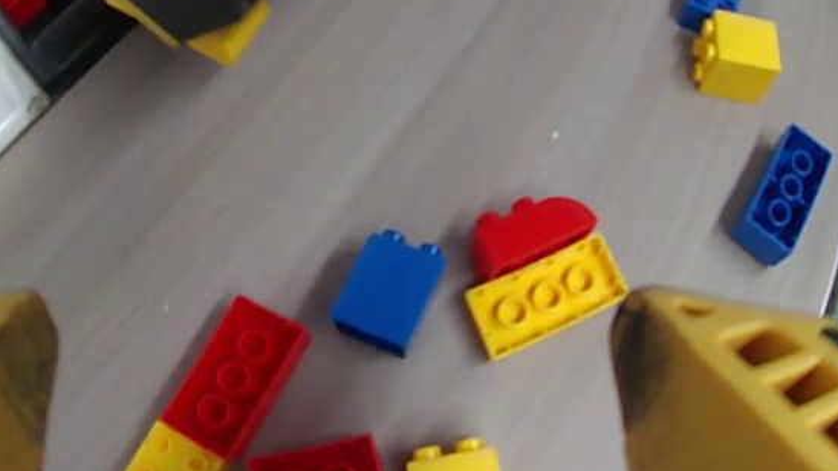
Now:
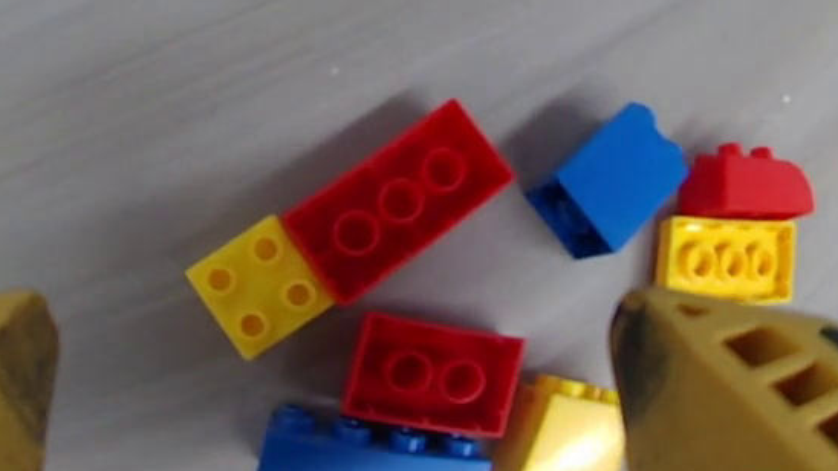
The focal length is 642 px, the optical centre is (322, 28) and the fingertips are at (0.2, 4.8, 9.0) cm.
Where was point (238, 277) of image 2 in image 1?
[153, 468]
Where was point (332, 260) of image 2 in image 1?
[209, 434]
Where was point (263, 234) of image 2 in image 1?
[156, 435]
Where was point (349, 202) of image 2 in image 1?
[200, 392]
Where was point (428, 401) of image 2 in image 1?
out of view
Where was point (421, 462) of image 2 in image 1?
out of view
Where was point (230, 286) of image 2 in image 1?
out of view
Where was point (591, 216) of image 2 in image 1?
[373, 332]
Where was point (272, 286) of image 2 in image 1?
[177, 465]
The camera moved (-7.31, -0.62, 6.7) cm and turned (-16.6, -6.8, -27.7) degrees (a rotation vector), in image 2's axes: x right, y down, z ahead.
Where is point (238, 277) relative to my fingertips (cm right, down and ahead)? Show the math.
Same point in image 1: (153, 468)
Lens distortion: too large to triangulate
Estimated depth ≈ 17.1 cm
Right of the camera ≈ -2.4 cm
Down from the camera ≈ 7.1 cm
From the fingertips = (right, down, depth) - fingertips = (-2.4, 7.1, 17.1) - (0.2, 4.8, 9.0) = (-2.6, 2.3, 8.1) cm
Between the fingers? no
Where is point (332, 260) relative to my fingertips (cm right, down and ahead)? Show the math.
Same point in image 1: (209, 434)
Lens distortion: too large to triangulate
Estimated depth ≈ 17.5 cm
Right of the camera ≈ 0.3 cm
Down from the camera ≈ 6.6 cm
From the fingertips = (right, down, depth) - fingertips = (0.3, 6.6, 17.5) - (0.2, 4.8, 9.0) = (0.1, 1.8, 8.5) cm
Between the fingers? no
